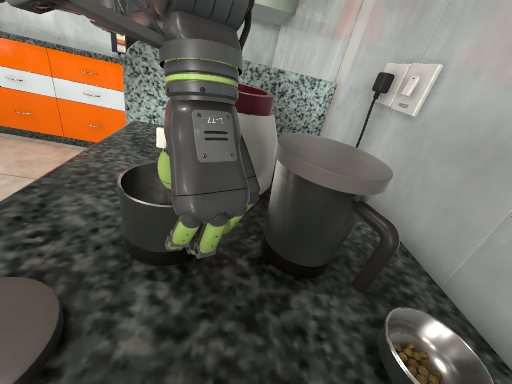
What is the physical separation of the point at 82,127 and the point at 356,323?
2.608m

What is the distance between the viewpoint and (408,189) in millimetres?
422

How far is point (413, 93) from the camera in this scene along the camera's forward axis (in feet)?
1.426

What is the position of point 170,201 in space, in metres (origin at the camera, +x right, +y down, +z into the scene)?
(-0.085, 0.009, 0.231)

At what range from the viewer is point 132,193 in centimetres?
28.6

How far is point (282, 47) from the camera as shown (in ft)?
6.568

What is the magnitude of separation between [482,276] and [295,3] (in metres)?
1.982

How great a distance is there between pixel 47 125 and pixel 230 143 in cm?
270.6

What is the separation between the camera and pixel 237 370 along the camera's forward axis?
0.195 meters

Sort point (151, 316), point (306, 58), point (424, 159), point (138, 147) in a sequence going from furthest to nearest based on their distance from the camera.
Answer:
1. point (306, 58)
2. point (138, 147)
3. point (424, 159)
4. point (151, 316)

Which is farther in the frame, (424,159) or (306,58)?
(306,58)

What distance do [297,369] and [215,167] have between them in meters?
0.190

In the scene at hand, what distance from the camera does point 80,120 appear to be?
6.811 ft

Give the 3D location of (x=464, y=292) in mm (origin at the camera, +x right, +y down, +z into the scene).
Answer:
(274, 132, 305)

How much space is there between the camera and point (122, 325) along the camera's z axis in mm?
205

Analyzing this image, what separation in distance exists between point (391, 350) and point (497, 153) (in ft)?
0.918

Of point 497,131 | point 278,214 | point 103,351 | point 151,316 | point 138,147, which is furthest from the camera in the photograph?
point 138,147

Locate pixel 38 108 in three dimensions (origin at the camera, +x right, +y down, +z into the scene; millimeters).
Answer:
(-1882, -722, 2008)

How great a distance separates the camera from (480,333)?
281 millimetres

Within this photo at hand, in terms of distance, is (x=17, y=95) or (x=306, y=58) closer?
(x=306, y=58)

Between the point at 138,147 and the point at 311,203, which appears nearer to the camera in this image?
the point at 311,203

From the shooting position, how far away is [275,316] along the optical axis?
0.244m

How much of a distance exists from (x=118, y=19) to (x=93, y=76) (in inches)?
91.08
